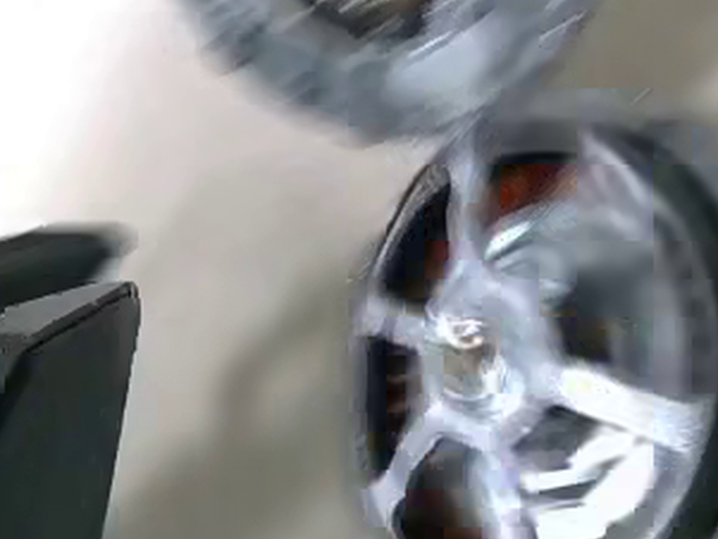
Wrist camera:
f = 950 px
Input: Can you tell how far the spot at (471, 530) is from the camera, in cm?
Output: 15.5 centimeters.
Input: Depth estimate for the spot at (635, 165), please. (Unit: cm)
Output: 14.0 centimeters.
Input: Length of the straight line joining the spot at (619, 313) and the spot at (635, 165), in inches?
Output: 0.9 inches.
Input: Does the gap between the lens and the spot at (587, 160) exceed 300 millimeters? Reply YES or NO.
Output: NO.
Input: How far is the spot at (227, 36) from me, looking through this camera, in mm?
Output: 181 millimeters.
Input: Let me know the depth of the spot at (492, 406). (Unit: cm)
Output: 15.5 centimeters.
